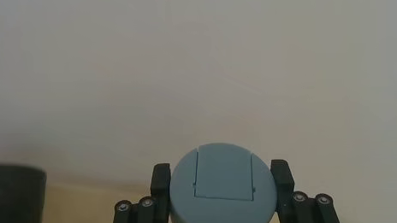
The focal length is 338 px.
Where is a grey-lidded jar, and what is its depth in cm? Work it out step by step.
Pixel: (223, 192)
Edge pixels: (170, 196), (275, 190)
Size in the image = √((275 - 170)² + (196 - 190)²) = 105 px
True size ≈ 4.7 cm
Distance from the camera = focal length · true size / size in the image = 338 · 4.7 / 105 = 15.1 cm
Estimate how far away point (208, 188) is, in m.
0.150
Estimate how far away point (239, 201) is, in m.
0.147
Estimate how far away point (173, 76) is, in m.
0.198
